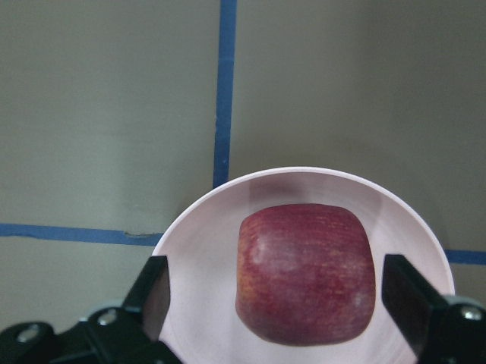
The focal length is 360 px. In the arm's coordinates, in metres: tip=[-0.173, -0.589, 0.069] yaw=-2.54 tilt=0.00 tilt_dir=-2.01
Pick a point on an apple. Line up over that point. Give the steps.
Apple: at (306, 287)
Spot straight below the gripper: (274, 262)
Error right in the picture ≈ 0.015 m
Error up in the picture ≈ -0.010 m
Picture right, in the arm's axes = (cos(yaw), sin(yaw)) = (cos(-2.54), sin(-2.54)) = (-0.824, -0.566)
Picture up, in the arm's axes = (-sin(yaw), cos(yaw)) = (0.566, -0.824)
Move = error right × picture right + error up × picture up = 0.015 × (-0.824, -0.566) + (-0.010) × (0.566, -0.824) = (-0.018, 0.000) m
Goal = tip + move = (-0.173, -0.589) + (-0.018, 0.000) = (-0.191, -0.589) m
Length of the move = √((-0.018)² + 0.000²) = 0.018 m
Lined up already (within 0.02 m)? 0.018 < 0.02, so yes
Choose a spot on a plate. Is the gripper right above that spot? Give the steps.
Plate: at (203, 330)
Spot straight below the gripper: (274, 262)
Error right in the picture ≈ -0.046 m
Error up in the picture ≈ -0.081 m
Picture right, in the arm's axes = (cos(yaw), sin(yaw)) = (cos(-2.54), sin(-2.54)) = (-0.824, -0.566)
Picture up, in the arm's axes = (-sin(yaw), cos(yaw)) = (0.566, -0.824)
Move = error right × picture right + error up × picture up = -0.046 × (-0.824, -0.566) + (-0.081) × (0.566, -0.824) = (-0.008, 0.093) m
Goal = tip + move = (-0.173, -0.589) + (-0.008, 0.093) = (-0.181, -0.496) m
Length of the move = √((-0.008)² + 0.093²) = 0.093 m
Lined up (within 0.02 m)? 0.093 ≥ 0.02, so no
